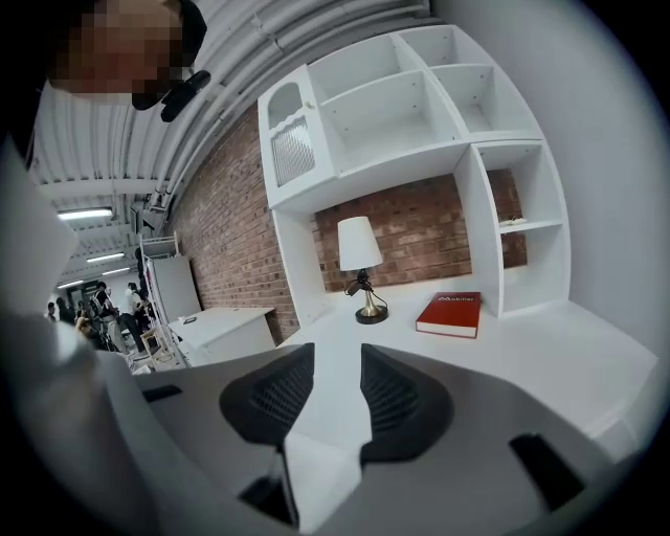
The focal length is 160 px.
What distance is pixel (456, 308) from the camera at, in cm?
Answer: 42.2 cm
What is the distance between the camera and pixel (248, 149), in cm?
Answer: 105.1 cm
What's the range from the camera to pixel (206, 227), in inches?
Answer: 59.0 in
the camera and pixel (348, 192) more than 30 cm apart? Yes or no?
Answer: Yes
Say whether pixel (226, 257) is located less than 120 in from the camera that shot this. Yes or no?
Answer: Yes
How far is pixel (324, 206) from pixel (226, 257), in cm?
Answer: 120.4 cm
